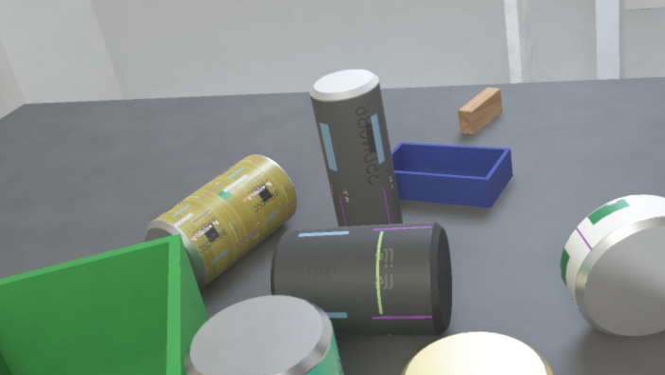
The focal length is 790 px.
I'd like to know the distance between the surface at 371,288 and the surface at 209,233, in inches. 6.5
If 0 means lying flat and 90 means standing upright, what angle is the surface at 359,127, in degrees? 90
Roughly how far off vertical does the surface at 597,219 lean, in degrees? 59
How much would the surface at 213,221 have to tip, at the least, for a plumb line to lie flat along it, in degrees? 41
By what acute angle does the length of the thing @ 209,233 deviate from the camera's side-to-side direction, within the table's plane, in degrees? 53
